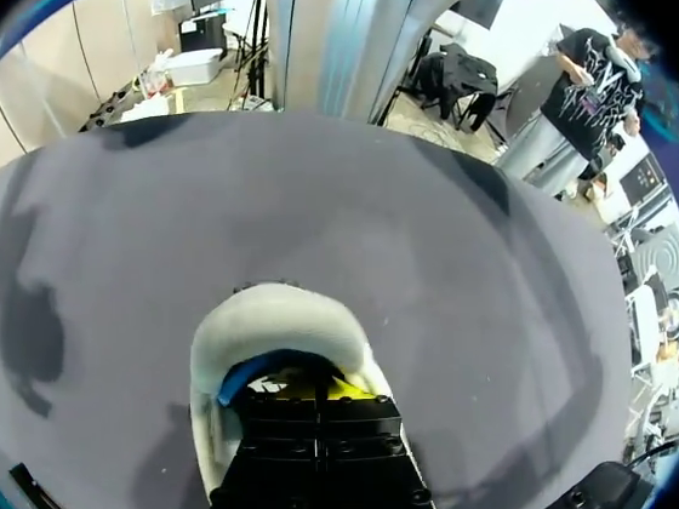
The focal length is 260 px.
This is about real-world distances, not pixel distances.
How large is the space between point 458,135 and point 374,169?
2.011 meters

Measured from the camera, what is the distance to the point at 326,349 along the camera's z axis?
0.082 m

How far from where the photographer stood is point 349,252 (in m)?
0.201

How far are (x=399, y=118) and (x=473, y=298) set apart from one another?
71.50 inches

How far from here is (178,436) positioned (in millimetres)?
114

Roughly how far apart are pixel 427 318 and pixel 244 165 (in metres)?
0.210

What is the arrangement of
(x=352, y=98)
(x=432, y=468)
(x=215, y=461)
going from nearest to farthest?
(x=215, y=461)
(x=432, y=468)
(x=352, y=98)

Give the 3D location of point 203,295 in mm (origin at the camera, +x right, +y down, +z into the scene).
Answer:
(-97, 28, 162)

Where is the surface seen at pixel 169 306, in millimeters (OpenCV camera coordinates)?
(-122, 35, 153)

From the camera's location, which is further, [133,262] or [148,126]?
[148,126]

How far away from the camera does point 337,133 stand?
0.865 ft

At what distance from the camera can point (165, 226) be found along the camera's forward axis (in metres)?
0.178

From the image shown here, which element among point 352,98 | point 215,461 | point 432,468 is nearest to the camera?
point 215,461

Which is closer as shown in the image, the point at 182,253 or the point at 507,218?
the point at 182,253

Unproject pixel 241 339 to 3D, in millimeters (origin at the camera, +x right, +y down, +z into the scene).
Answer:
(-31, 27, 75)

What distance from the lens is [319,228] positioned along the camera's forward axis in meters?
0.205

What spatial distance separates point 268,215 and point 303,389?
150mm

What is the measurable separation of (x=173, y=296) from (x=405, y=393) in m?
0.183

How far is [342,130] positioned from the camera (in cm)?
26.9

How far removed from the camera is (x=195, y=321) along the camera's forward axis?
6.02 inches

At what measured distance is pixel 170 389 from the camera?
0.418 ft

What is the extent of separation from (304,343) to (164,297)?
139mm

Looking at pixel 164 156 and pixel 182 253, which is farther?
pixel 164 156
